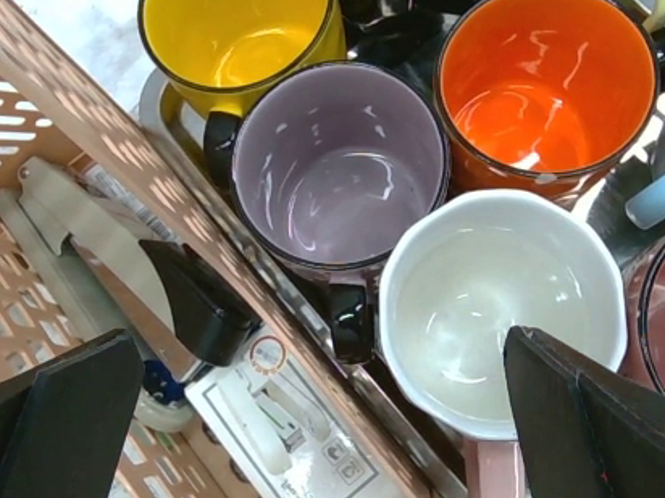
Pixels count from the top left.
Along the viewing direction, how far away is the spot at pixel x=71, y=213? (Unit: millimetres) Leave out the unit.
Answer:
307
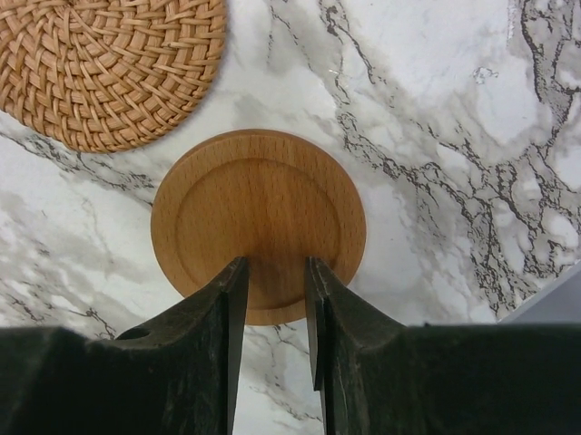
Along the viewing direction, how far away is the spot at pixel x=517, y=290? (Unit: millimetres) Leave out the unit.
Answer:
173
